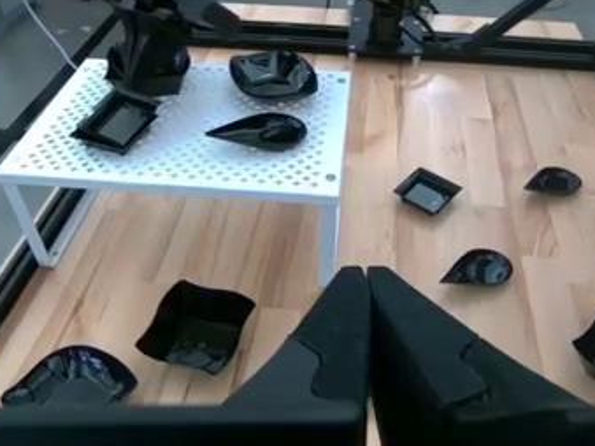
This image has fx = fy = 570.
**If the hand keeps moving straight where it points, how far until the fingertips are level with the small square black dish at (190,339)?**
0.35 m

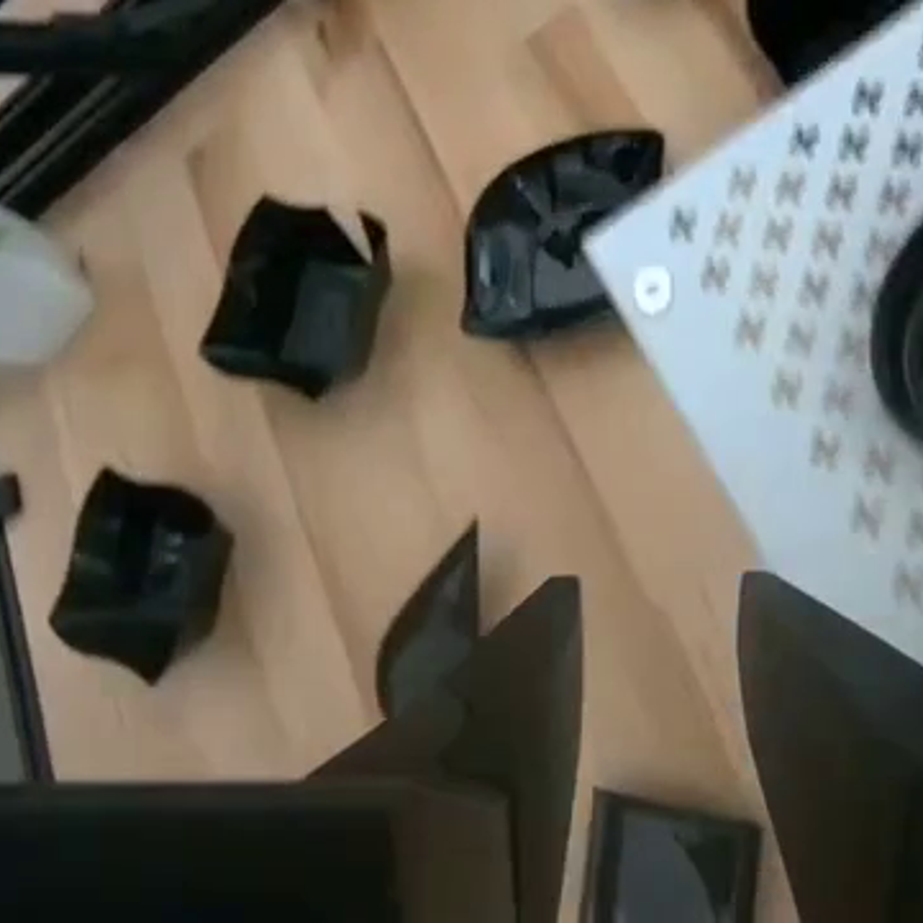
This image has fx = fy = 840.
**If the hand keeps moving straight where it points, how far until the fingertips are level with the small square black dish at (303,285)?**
0.30 m

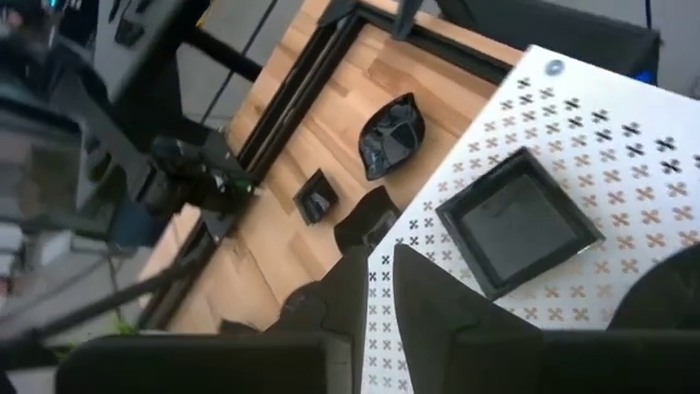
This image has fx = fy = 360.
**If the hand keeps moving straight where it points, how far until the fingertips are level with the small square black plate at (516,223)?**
0.08 m

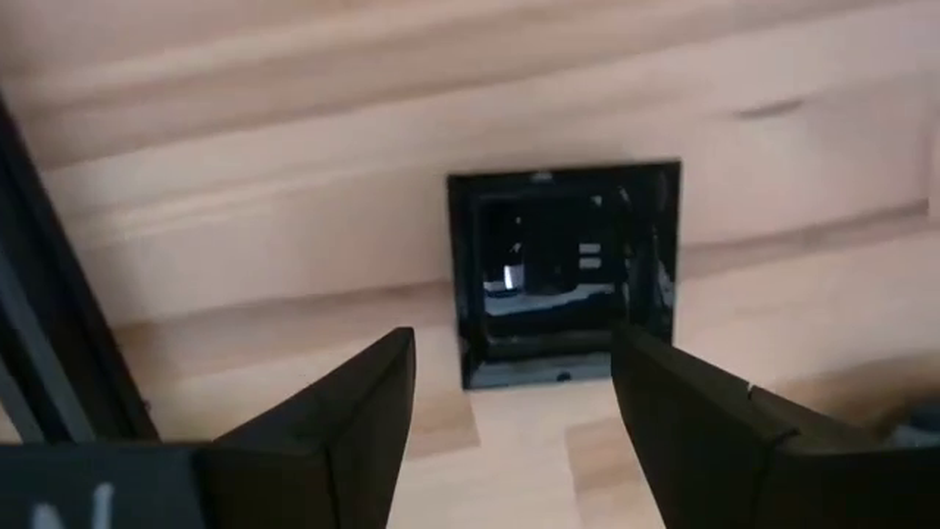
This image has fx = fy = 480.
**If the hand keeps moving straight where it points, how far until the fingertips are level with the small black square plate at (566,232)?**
0.03 m

